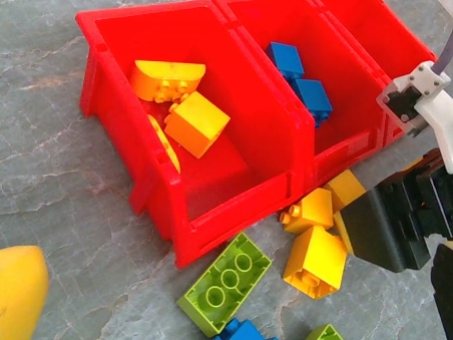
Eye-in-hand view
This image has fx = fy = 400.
The arm sets a ruler down so it separates the blue lego near (284, 56) from the green brick near (212, 300). Which side of the ruler is the blue lego near (284, 56) on in the image, right or left?
right

To slide the blue lego near (284, 56) until it touches the green brick near (212, 300), which way, right or left, must the blue lego near (284, 56) be pushed as seen in the image?
left

Printing this photo line by line beginning at the top, would the green brick near (212, 300) start printing earlier than the blue lego near (284, 56)?
no

